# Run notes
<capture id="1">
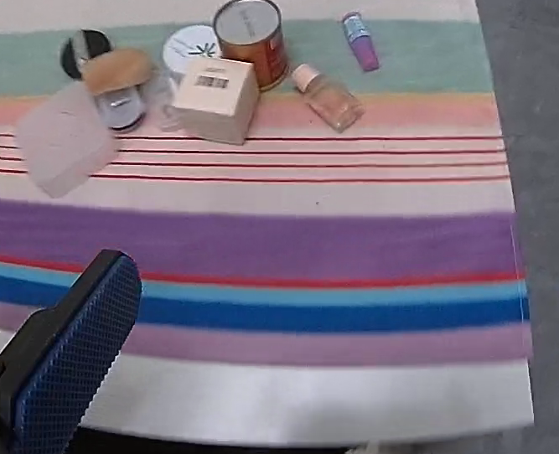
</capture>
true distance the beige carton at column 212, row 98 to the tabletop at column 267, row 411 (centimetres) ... 22.7
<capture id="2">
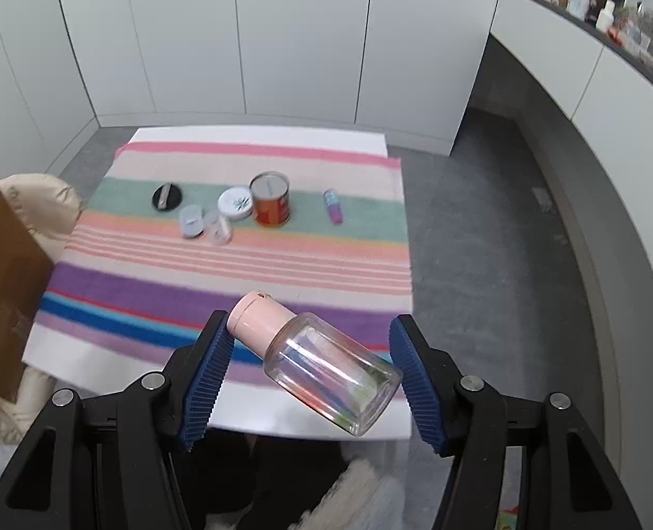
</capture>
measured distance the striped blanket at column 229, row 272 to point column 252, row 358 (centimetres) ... 12.3
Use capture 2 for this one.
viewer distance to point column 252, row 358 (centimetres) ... 36.2
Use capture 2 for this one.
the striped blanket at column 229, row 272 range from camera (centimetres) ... 41.9
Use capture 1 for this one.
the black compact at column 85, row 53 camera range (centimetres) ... 44.7
